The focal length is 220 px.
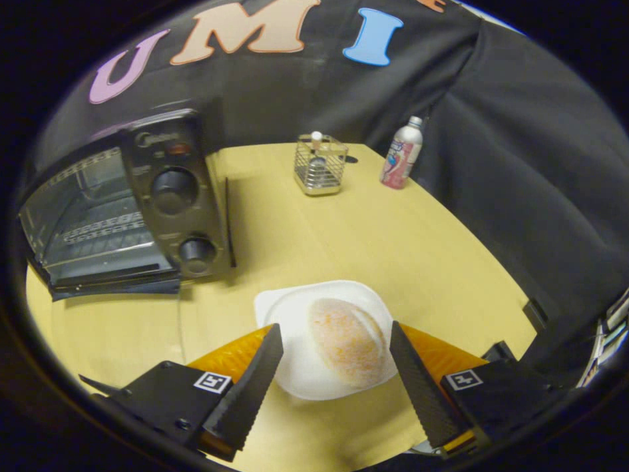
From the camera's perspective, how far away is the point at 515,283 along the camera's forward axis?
0.295 metres

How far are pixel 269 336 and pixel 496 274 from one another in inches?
16.60

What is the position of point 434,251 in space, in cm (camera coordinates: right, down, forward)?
(20.1, 3.0, 32.8)

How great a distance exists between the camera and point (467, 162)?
64.3 cm

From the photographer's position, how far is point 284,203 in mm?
366

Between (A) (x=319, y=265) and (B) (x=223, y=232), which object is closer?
(B) (x=223, y=232)

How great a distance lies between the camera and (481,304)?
25.3 centimetres

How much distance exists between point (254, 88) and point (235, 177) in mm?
321

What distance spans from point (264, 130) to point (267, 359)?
650mm

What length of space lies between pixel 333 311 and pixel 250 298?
9.2 cm

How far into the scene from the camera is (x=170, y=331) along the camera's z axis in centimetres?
17.5

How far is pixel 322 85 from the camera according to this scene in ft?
1.610

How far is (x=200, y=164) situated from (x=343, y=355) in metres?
0.217

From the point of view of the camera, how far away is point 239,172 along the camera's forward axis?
1.417 ft

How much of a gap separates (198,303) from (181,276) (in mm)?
39

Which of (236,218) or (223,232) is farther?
(236,218)

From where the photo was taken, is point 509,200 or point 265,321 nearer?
point 265,321

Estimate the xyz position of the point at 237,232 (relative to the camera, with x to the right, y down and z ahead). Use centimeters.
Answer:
(-11.1, -0.6, 30.0)

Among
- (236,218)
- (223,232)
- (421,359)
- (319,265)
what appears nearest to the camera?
(421,359)

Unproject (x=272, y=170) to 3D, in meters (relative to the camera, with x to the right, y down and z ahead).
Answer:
(-0.094, -0.163, 0.453)

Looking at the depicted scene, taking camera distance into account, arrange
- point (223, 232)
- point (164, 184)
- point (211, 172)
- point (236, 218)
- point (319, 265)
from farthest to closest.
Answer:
point (236, 218) → point (319, 265) → point (223, 232) → point (211, 172) → point (164, 184)

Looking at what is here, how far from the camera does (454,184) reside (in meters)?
0.731

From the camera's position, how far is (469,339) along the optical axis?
20.7cm
